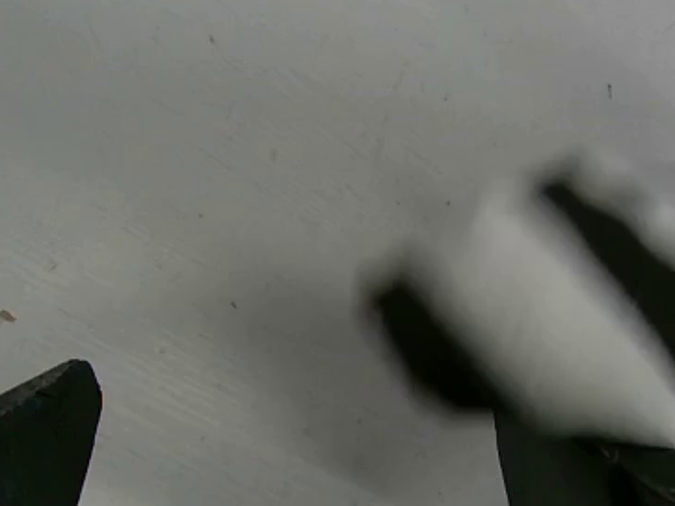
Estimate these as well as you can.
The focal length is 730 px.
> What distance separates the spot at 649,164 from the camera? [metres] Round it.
0.52 m.
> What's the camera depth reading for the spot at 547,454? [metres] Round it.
0.11 m.
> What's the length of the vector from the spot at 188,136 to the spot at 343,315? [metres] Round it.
0.12 m.
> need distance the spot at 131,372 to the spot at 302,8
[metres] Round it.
0.21 m.
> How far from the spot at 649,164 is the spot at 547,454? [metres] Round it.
0.46 m.
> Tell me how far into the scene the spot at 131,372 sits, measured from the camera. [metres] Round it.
0.34 m.
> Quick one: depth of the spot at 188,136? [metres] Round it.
0.36 m.
